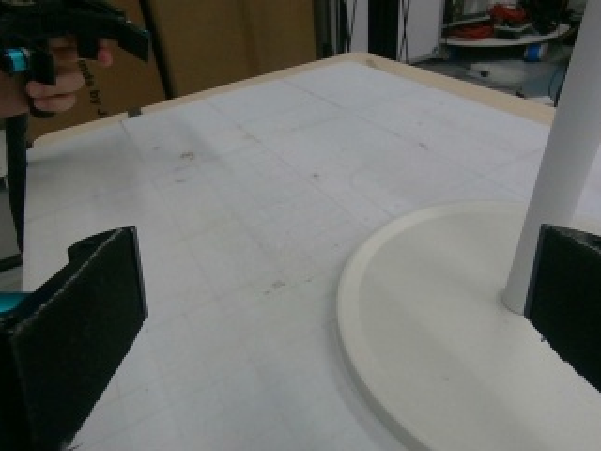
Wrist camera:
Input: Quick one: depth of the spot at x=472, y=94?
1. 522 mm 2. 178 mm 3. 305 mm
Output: 1. 522 mm
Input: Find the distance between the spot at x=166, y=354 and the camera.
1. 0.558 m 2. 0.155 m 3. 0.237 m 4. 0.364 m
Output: 3. 0.237 m
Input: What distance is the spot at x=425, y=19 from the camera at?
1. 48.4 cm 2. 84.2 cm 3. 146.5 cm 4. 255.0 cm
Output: 4. 255.0 cm
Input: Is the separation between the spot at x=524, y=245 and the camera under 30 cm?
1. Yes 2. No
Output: 1. Yes
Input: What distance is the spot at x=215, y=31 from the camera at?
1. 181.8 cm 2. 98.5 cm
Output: 1. 181.8 cm
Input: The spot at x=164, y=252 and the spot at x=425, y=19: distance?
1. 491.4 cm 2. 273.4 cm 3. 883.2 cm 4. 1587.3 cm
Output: 2. 273.4 cm
